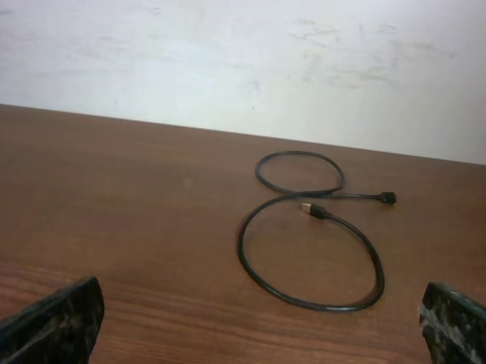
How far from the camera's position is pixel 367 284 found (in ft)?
1.06

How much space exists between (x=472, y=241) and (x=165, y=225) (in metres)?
0.37

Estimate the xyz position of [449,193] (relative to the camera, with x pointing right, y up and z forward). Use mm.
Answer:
(321, -18, 486)

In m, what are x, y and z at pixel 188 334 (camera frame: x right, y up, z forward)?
(-0.044, -0.124, 0.268)

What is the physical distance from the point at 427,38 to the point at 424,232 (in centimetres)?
31.7

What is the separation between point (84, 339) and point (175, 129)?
0.57 metres

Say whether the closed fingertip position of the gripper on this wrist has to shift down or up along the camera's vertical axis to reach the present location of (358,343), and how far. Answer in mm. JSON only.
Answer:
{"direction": "down", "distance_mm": 100}

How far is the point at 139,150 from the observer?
549 millimetres

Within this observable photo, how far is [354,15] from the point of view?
50.2cm

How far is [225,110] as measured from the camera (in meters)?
0.62

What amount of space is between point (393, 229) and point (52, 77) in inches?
25.65

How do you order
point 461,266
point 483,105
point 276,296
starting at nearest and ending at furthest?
point 276,296, point 461,266, point 483,105

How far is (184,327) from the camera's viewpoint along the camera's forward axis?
27.4cm

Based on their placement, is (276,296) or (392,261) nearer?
(276,296)

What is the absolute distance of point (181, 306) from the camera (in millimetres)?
291

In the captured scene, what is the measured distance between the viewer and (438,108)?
549mm

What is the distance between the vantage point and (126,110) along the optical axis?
0.65 meters

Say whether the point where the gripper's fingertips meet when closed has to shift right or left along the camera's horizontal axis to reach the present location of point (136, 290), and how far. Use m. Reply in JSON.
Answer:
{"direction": "left", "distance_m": 0.102}

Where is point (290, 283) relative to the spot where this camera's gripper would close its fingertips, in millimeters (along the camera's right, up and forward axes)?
(41, -65, 225)

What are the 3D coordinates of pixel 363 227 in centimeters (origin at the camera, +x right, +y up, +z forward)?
(15.1, -5.6, 40.3)

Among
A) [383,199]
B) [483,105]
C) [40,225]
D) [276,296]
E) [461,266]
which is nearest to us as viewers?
[276,296]

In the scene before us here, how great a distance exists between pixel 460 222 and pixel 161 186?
1.335 feet

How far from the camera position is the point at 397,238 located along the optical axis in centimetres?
38.7

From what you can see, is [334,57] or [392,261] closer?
[392,261]

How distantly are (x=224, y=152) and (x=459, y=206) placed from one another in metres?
0.37

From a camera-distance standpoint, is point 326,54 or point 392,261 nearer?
point 392,261

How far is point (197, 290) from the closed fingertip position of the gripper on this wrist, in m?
0.23
